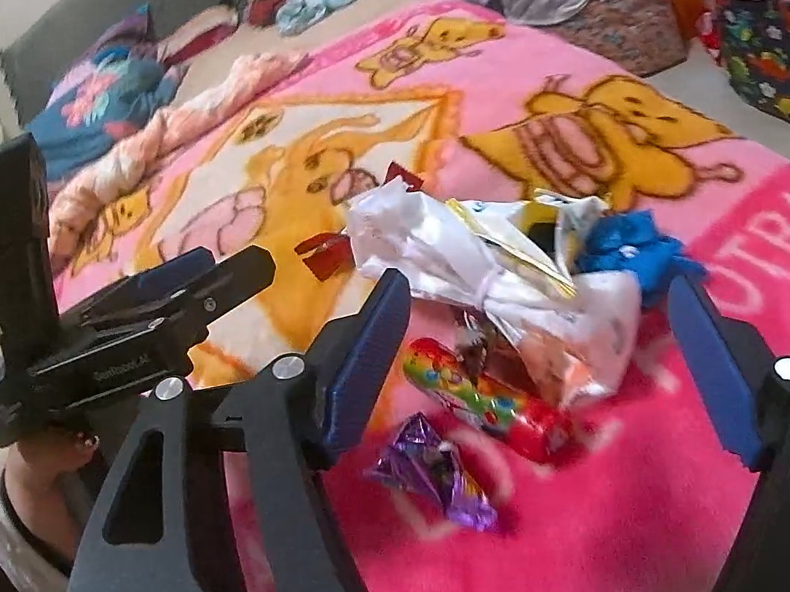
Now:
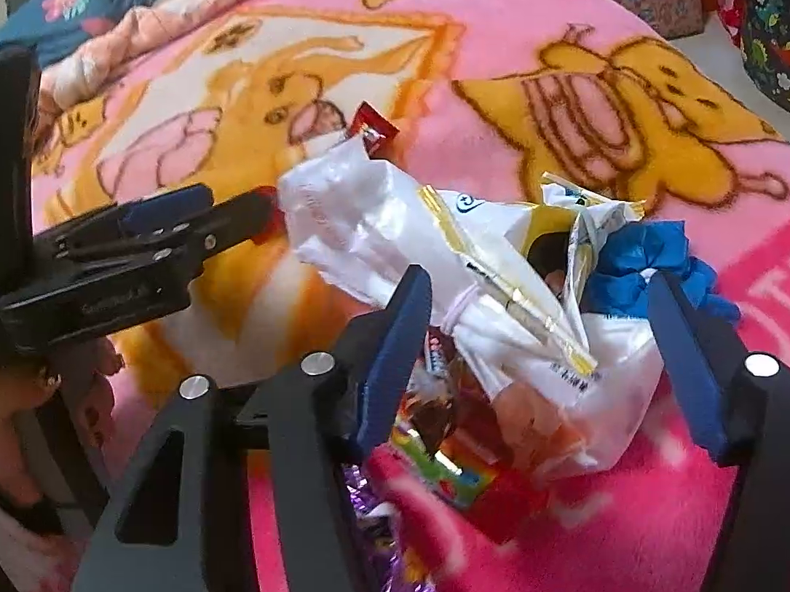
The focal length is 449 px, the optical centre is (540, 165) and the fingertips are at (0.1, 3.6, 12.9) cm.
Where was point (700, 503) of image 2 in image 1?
[696, 420]
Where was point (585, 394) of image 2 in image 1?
[579, 325]
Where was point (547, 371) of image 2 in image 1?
[552, 317]
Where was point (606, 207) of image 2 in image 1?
[582, 203]
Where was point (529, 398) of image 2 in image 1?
[545, 343]
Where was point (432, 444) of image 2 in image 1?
[477, 385]
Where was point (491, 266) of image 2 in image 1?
[501, 241]
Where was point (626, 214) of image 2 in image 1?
[599, 206]
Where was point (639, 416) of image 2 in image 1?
[626, 343]
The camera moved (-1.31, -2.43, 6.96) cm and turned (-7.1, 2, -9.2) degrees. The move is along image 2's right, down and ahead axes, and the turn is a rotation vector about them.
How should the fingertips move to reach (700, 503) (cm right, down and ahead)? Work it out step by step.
Same point in image 1: (696, 420)
Lens distortion: too large to triangulate
Depth by eye ≈ 13.3 cm
Right of the camera ≈ 6.4 cm
Down from the camera ≈ 13.6 cm
From the fingertips = (right, down, depth) − fingertips = (6.4, 13.6, 13.3) − (0.1, 3.6, 12.9) = (6.3, 10.0, 0.4) cm
Would the fingertips close on that exact spot? no
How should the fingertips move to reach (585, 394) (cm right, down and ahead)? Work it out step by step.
Same point in image 1: (579, 325)
Lens distortion: too large to triangulate
Depth by eye ≈ 12.4 cm
Right of the camera ≈ 1.4 cm
Down from the camera ≈ 7.0 cm
From the fingertips = (right, down, depth) − fingertips = (1.4, 7.0, 12.4) − (0.1, 3.6, 12.9) = (1.3, 3.4, -0.5) cm
Would the fingertips close on that exact spot? no
